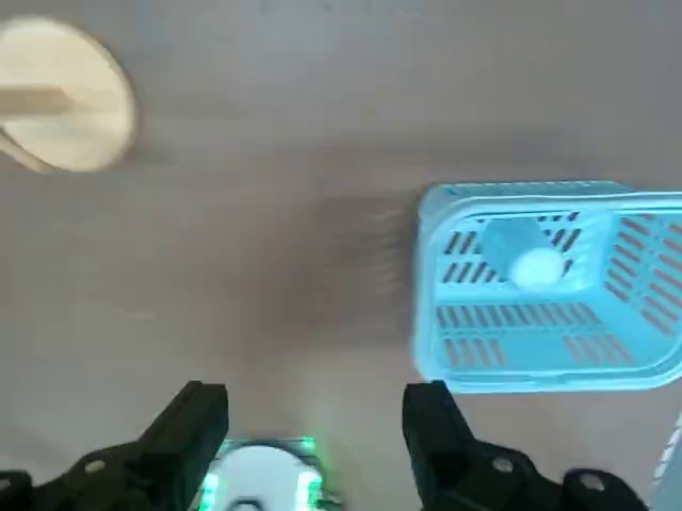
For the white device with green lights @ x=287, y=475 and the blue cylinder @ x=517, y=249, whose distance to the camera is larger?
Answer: white device with green lights
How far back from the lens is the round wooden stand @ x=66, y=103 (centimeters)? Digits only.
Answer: 42.5
